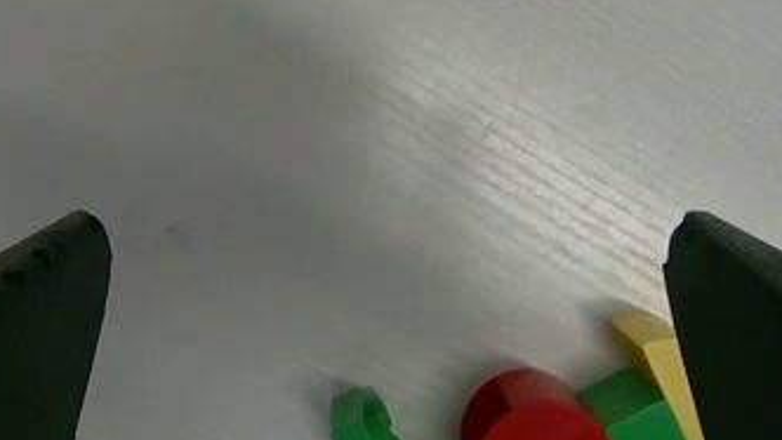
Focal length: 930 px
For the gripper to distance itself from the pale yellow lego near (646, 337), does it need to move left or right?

Left

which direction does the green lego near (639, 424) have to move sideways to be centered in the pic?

Left

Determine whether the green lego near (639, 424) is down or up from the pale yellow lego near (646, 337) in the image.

Down

